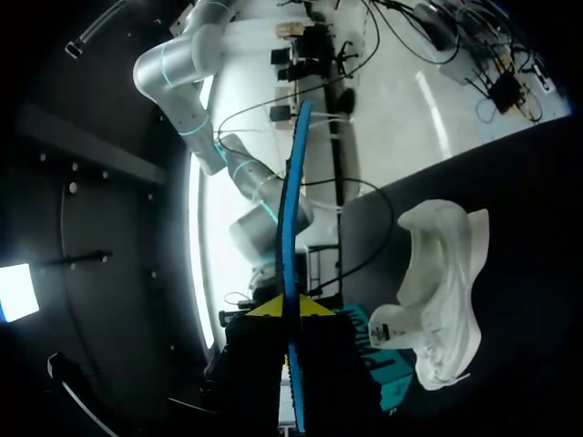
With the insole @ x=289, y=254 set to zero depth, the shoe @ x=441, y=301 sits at 0.043 m.
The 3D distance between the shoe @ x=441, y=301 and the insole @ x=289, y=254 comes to 0.177 m.
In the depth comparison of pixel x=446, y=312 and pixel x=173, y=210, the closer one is pixel x=446, y=312.
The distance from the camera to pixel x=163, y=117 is 2.623 m.
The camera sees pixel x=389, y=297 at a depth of 0.415 m.
